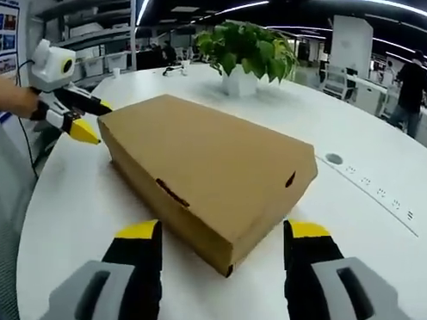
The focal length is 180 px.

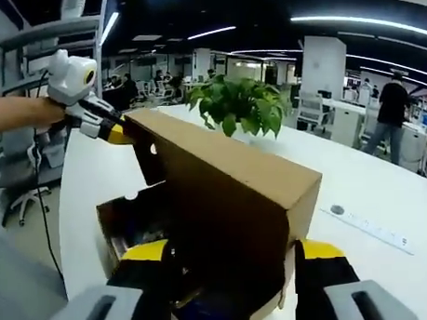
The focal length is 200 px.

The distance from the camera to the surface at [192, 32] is 203.9 inches.
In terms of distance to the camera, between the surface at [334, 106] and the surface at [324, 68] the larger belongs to the surface at [324, 68].
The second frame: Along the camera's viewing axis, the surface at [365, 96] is 148.5 inches out.
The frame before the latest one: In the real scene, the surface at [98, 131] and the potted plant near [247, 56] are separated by 20.0 inches, point to point.
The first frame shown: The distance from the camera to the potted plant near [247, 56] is 20.2 inches.
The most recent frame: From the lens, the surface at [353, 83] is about 169.6 inches away.
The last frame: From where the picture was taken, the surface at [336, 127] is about 103.2 inches away.
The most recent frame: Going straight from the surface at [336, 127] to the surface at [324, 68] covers 114.9 inches.
